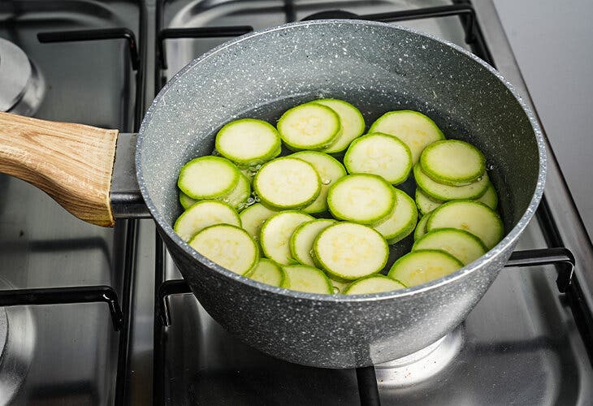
Along its longest axis, how long is the saucepan rim near (347, 299) in cm?
=> 19cm
Give an estimate of the overall length of the sliced zucchini near (423, 266). Measure in cm.
=> 4cm
Can you measure the stove burner near (420, 362) to the sliced zucchini near (423, 266) in cm?
=> 6cm
How much distance separates the camera from the sliced zucchini near (423, 266) in cm?
=> 60cm
